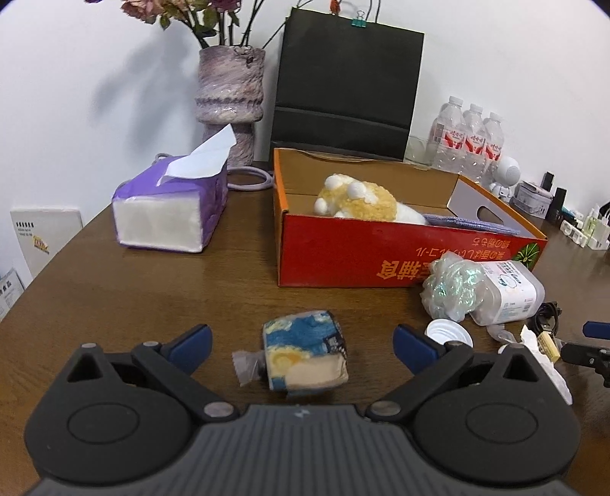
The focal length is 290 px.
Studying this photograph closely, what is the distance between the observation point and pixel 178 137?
57.7cm

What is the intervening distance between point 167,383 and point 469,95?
0.763 metres

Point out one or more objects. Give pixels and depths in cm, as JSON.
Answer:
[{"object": "plush toy", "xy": [358, 200], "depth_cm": 24.7}, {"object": "red box", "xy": [381, 248], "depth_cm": 23.0}, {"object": "blue-and-yellow packet", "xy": [305, 353], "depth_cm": 15.9}]

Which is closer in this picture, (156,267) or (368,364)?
(368,364)

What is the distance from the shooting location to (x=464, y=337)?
19.1 centimetres

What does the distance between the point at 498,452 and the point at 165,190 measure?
28.1 cm

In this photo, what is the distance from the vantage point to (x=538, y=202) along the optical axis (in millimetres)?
587

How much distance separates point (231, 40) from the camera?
37.4 centimetres

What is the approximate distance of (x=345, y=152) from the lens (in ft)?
1.633

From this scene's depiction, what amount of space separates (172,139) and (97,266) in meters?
0.455

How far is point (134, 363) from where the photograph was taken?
7.8 centimetres

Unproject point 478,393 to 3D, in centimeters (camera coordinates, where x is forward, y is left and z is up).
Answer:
(5.8, -4.6, -3.6)

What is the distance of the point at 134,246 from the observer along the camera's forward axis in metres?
0.267

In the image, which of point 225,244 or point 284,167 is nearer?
point 225,244

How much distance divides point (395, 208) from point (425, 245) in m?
0.048

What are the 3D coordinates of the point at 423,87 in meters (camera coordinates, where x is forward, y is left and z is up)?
(0.523, -0.273, 0.381)

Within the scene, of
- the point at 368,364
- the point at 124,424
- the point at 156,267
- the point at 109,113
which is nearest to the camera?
the point at 124,424

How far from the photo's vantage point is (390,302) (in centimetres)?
24.3
